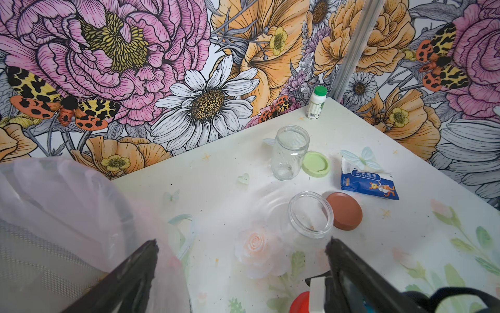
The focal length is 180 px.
(1) How far must I translate sideways so my jaws align with the brown lid?
Solution: Right by 241 mm
(2) In this picture, how far from the camera is the brown lid?
Solution: Approx. 409 mm
